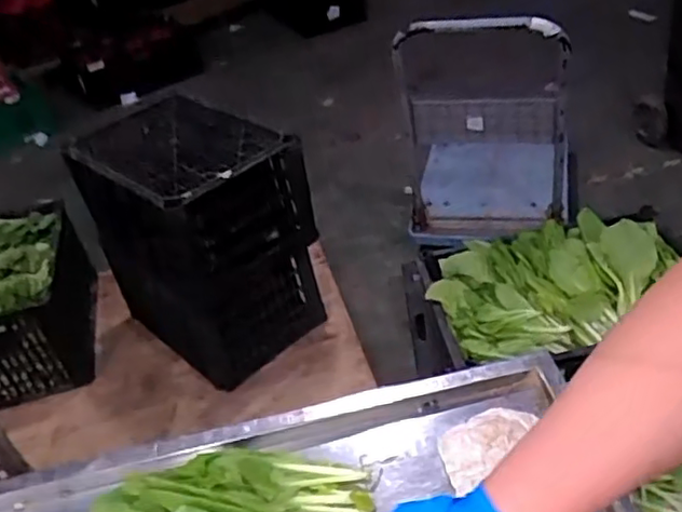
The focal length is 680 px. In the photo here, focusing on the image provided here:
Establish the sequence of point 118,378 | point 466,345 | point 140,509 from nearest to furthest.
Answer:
1. point 140,509
2. point 466,345
3. point 118,378

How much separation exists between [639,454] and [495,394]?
0.28 metres

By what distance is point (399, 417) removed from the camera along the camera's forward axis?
0.65 meters

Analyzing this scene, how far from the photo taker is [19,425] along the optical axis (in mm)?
1462

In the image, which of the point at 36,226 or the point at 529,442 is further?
the point at 36,226

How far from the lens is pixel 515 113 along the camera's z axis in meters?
1.61

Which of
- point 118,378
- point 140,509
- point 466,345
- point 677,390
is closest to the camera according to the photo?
point 677,390

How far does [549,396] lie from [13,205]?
225.0 cm

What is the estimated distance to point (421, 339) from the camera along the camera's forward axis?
1636 millimetres

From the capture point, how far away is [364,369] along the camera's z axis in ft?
5.18

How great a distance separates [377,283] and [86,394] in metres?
0.76

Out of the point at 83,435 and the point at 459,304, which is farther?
the point at 83,435

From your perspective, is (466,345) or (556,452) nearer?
(556,452)

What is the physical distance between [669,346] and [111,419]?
132.5 centimetres

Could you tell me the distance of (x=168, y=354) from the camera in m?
1.60

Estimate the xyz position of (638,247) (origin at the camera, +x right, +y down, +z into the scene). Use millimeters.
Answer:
(470, -13, 1044)

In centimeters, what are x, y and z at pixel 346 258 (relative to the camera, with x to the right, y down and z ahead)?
(1.9, 0.8, 187.0)

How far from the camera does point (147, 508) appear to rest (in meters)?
0.56

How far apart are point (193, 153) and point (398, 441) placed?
0.85 meters

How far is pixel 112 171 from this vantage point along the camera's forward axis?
1.31 metres

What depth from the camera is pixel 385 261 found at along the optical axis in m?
1.88

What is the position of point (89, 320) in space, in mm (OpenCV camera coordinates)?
(-595, 154, 1671)

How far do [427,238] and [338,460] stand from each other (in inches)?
47.58
